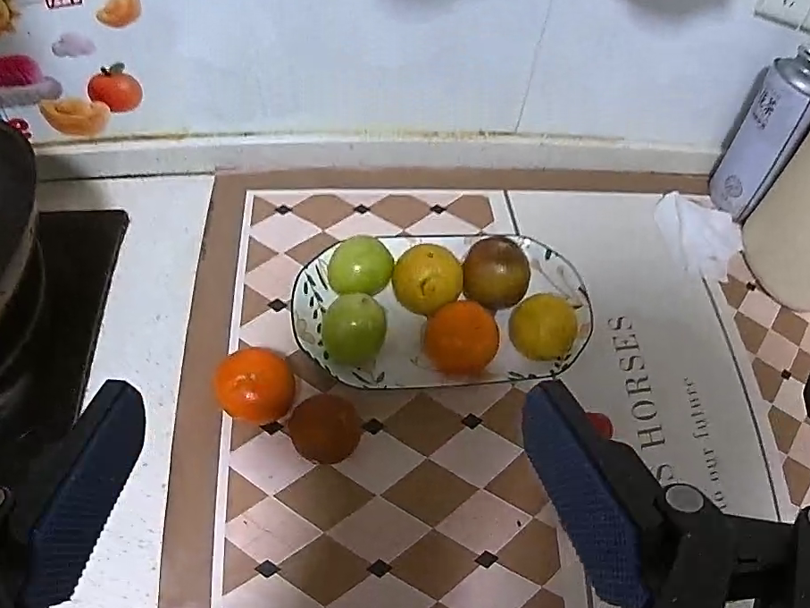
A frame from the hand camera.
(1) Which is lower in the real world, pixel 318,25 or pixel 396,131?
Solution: Pixel 396,131 is lower.
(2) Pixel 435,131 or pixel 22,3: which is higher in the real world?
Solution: It's pixel 22,3.
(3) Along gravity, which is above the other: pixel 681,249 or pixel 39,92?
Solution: It's pixel 39,92.
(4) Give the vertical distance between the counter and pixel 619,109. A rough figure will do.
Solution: It's 9 centimeters up.
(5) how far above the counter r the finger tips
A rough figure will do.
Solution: The drop is 30 centimeters.
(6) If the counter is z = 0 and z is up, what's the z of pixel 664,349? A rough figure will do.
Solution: Its height is 0 centimeters.
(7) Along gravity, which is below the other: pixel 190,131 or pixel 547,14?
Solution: Pixel 190,131 is lower.
